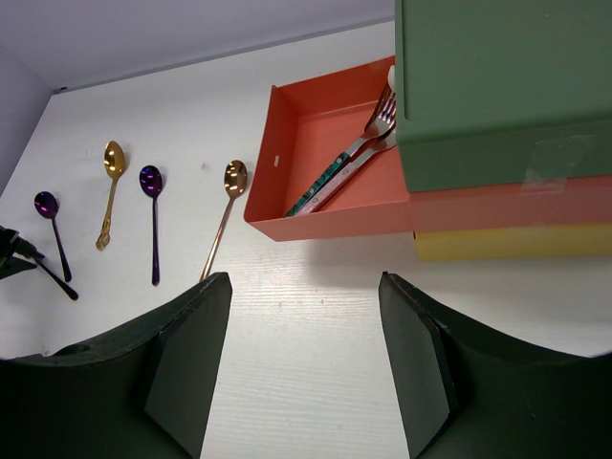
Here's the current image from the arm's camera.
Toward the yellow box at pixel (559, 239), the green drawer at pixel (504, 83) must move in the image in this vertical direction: down.
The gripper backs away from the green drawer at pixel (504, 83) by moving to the left.
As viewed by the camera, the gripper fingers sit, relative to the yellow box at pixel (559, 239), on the left.
